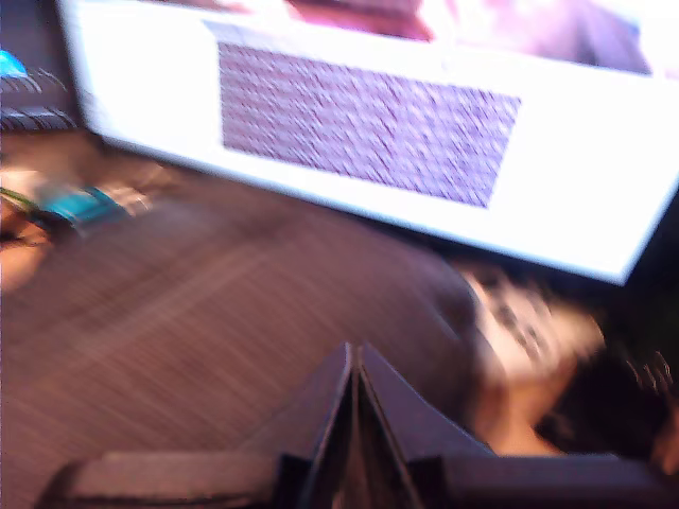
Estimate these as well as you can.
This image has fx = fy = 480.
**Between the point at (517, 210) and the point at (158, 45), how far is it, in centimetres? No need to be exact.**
35 cm

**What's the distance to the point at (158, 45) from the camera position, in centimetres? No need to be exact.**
43 cm

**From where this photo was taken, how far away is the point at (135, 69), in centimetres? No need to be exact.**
46 cm

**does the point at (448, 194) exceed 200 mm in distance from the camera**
yes

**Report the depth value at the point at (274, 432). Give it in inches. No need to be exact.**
3 in

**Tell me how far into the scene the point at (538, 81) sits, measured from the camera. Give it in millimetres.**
339 mm

